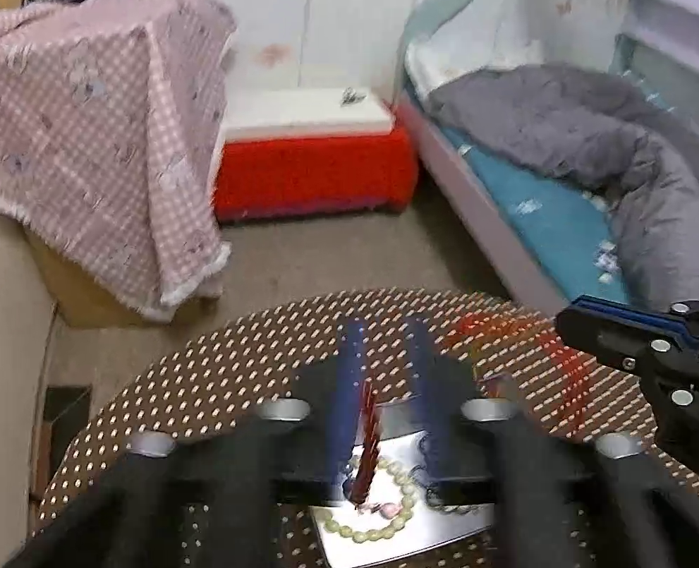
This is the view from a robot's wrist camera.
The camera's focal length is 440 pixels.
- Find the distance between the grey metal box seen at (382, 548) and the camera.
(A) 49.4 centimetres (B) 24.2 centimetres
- (B)
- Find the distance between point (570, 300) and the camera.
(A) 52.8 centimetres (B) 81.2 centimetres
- (B)
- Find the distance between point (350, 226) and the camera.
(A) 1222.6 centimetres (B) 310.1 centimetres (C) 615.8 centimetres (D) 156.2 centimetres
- (D)
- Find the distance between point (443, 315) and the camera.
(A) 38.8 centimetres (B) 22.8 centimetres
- (A)
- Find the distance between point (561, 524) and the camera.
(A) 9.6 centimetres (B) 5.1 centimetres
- (B)
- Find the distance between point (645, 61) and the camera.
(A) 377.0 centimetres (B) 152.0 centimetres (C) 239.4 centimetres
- (B)
